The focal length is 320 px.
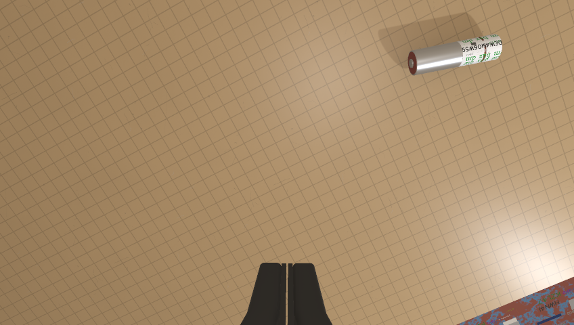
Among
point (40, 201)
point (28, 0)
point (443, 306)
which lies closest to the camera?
point (28, 0)

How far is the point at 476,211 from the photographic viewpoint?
31.5 cm

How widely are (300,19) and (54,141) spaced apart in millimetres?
256

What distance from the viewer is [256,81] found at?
289mm

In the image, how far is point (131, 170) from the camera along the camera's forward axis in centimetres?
30.8

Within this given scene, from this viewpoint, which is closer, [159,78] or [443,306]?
[159,78]

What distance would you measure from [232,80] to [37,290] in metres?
0.304

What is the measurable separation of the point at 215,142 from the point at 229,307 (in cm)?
17.8

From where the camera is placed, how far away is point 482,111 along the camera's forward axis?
0.962ft

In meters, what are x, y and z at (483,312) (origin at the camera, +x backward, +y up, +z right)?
(-0.340, -0.160, 0.210)

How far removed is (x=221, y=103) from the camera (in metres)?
0.293

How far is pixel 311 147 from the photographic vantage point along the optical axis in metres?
0.302

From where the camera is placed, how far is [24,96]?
29.3 cm

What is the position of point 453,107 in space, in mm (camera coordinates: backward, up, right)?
(-293, 50, 153)

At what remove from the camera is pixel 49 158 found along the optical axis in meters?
0.306

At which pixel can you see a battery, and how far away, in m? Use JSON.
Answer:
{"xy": [454, 54], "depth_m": 0.262}

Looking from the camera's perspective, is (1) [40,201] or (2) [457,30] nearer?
(2) [457,30]

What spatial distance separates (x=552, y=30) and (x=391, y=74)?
142 millimetres
